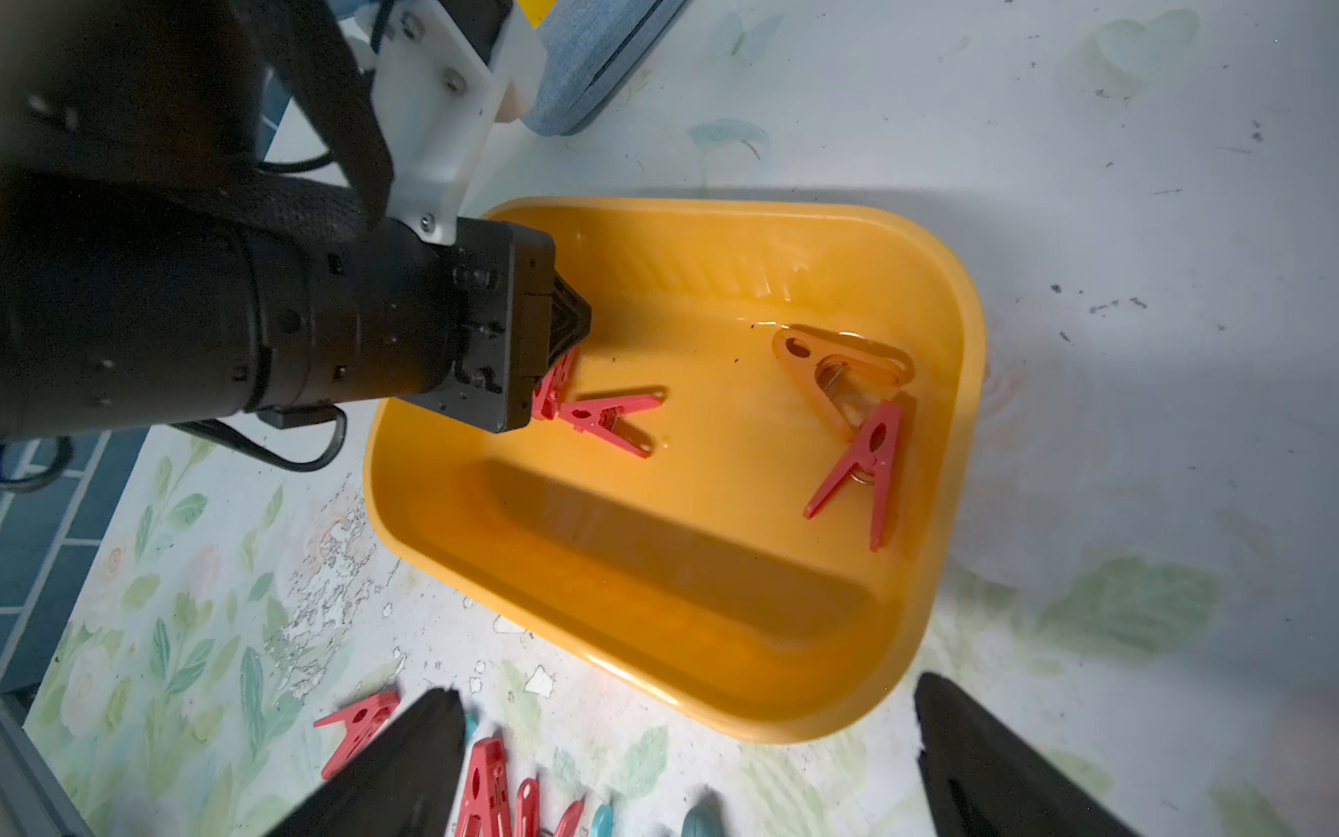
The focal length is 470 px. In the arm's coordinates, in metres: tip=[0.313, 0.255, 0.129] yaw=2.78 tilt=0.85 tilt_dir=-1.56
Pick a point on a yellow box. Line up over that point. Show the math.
Yellow box: pixel (724, 593)
Going straight down, the gripper lands at: (783, 647)
Gap right in the picture ≈ -0.025 m
Gap up in the picture ≈ 0.020 m
Picture right, in the arm's axes = (cos(yaw), sin(yaw)) = (cos(2.78), sin(2.78)) = (-0.935, 0.354)
Picture up, in the arm's axes = (-sin(yaw), cos(yaw)) = (-0.354, -0.935)
Move = gap right × picture right + gap up × picture up = -0.025 × (-0.935, 0.354) + 0.020 × (-0.354, -0.935) = (0.016, -0.028) m
Target = tip + move = (0.313, 0.255) + (0.016, -0.028) = (0.329, 0.227) m
Length of the move = √(0.016² + (-0.028)²) = 0.032 m
Already lined up (within 0.02 m)? 0.032 ≥ 0.02, so no
